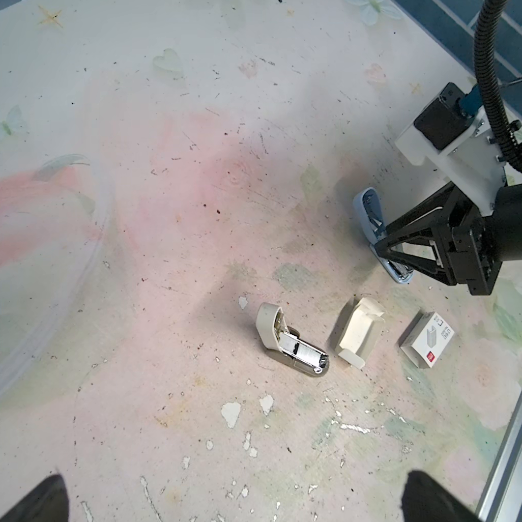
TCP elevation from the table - 222 millimeters
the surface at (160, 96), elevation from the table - 0 millimeters
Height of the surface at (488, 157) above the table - 154 millimeters
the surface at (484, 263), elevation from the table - 126 millimeters
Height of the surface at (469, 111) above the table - 171 millimeters
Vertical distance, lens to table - 324 millimeters
